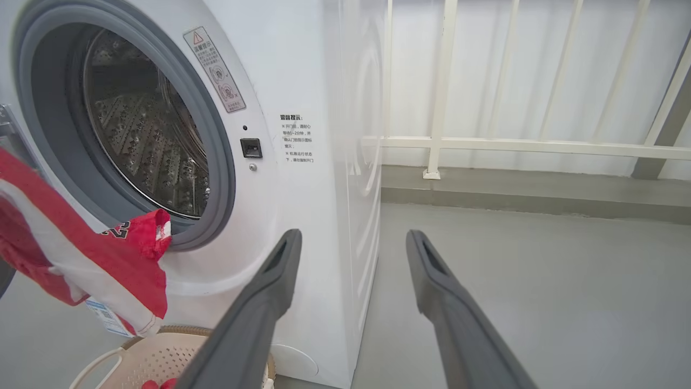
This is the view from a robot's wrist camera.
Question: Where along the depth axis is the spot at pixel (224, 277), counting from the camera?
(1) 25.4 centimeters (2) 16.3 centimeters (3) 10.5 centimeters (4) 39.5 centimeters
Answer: 4

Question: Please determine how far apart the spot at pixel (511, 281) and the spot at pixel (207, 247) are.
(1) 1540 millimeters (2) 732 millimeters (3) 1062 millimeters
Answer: 2

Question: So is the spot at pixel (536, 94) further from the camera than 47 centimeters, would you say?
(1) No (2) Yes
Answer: 2

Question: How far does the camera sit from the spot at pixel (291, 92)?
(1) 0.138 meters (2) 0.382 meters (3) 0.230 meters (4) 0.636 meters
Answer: 3

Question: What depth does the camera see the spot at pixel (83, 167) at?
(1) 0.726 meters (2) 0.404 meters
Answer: 2

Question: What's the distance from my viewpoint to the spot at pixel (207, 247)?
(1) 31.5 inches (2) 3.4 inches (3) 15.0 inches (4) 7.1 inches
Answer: 3

